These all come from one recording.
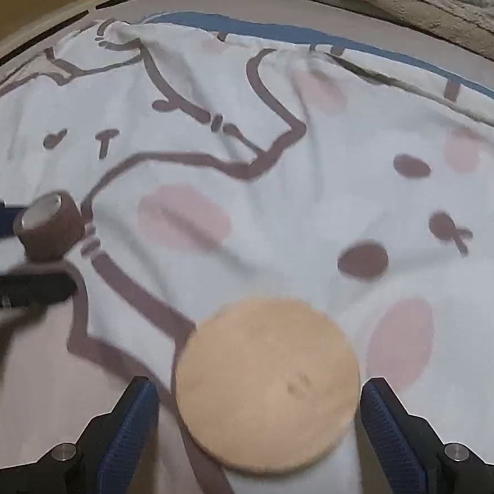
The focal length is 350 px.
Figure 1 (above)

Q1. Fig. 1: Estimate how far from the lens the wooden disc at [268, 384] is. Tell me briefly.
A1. 11.8cm, roughly.

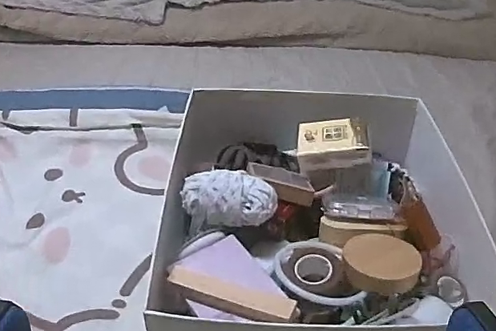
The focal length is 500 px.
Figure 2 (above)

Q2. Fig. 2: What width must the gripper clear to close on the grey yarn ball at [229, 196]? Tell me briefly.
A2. Maybe 4.6cm.

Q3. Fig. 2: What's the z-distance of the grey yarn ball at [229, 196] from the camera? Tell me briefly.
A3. It's roughly 40.3cm from the lens.

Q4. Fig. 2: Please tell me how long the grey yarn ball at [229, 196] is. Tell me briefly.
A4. I make the grey yarn ball at [229, 196] about 8.0cm.

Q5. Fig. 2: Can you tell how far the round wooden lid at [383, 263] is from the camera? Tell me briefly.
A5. That's 37.2cm.

